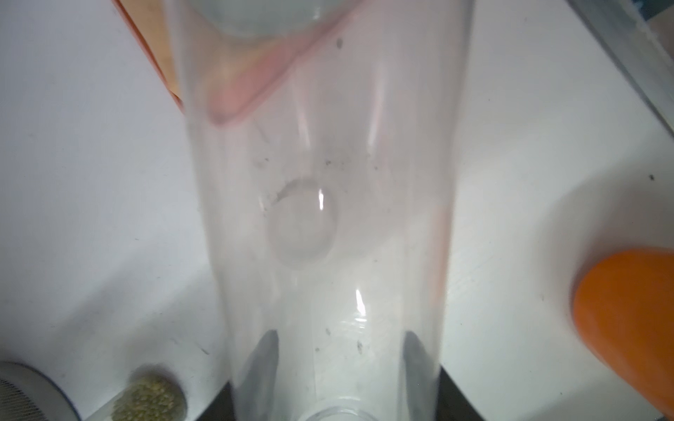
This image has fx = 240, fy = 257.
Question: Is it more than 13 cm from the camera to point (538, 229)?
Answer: yes

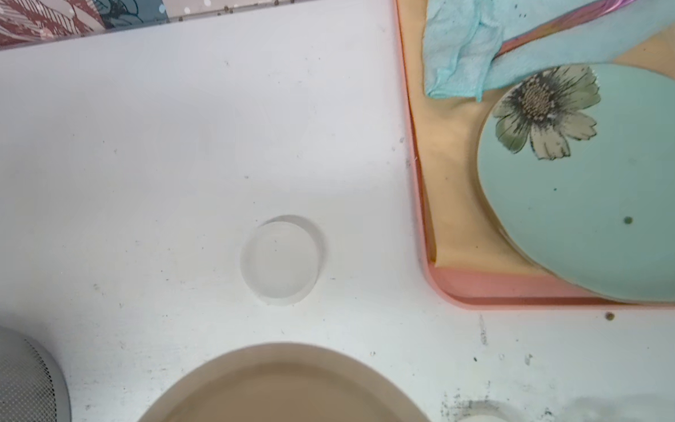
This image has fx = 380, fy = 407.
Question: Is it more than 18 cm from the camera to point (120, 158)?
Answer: yes

